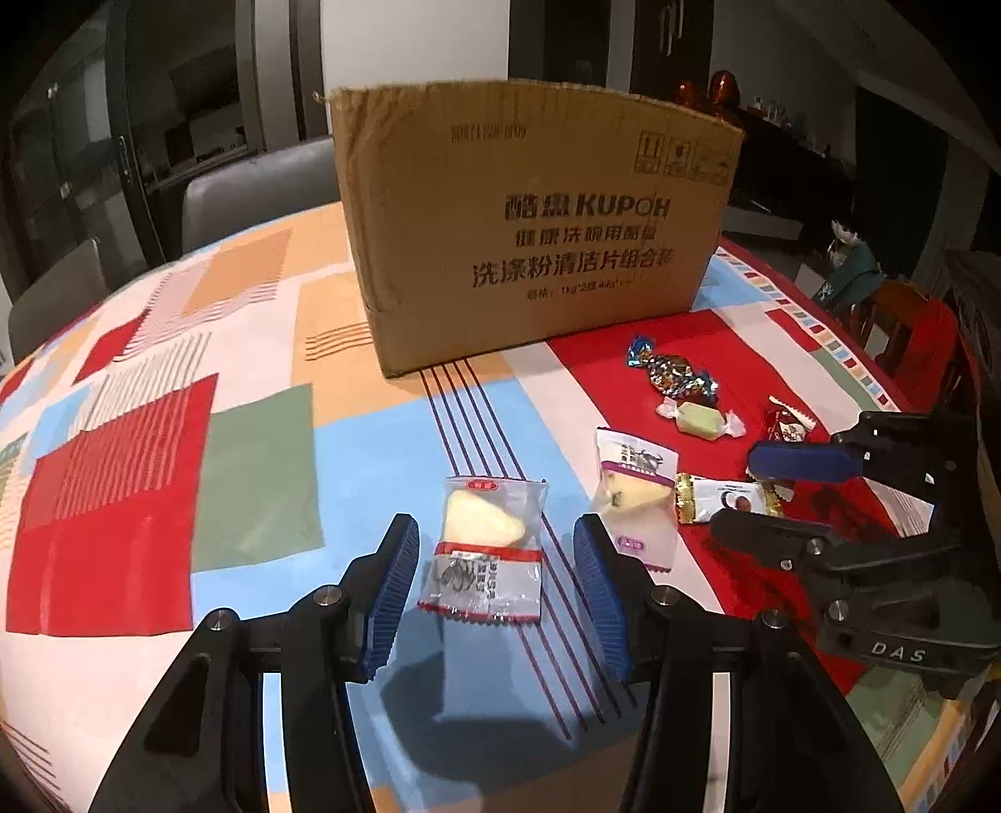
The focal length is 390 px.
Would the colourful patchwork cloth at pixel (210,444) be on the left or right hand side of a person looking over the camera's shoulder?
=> left
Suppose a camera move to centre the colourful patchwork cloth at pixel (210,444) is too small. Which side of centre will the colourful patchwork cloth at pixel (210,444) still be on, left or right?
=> left
